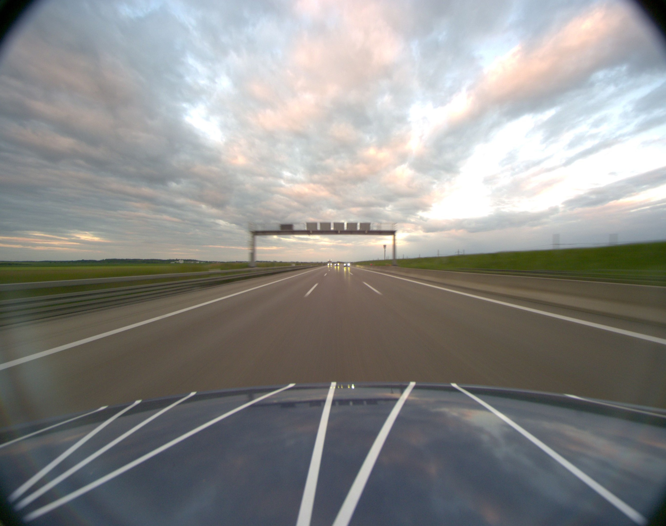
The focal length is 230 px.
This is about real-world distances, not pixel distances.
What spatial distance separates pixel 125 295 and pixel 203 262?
1244cm

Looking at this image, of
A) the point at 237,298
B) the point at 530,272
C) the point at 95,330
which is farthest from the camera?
the point at 530,272

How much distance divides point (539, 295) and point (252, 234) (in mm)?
30776

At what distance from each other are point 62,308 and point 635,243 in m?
46.6

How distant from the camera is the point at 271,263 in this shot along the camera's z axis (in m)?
44.1

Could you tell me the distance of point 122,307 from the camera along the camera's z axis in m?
9.56

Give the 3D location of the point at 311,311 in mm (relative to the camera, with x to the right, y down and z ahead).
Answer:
(-800, 1595, 8203)

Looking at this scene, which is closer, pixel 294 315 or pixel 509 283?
pixel 294 315

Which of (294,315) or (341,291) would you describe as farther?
(341,291)

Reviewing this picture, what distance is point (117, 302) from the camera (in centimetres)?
929

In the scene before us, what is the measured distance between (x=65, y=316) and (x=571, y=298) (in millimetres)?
15705

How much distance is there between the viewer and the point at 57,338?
5.74 metres

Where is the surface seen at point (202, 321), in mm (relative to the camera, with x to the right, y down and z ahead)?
(-3955, 1687, 7013)

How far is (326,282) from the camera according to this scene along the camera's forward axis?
62.5 feet

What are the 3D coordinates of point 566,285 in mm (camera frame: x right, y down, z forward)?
(7158, 613, 7223)

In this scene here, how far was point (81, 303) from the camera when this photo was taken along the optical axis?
315 inches

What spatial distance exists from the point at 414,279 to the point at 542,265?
26.3 meters

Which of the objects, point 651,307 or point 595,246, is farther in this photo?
point 595,246

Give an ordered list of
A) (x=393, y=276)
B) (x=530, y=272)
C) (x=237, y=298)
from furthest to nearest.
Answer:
(x=530, y=272) → (x=393, y=276) → (x=237, y=298)

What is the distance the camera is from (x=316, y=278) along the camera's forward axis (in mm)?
24561

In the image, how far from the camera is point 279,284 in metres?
18.9

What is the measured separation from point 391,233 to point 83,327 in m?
30.1

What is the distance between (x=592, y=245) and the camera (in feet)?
103
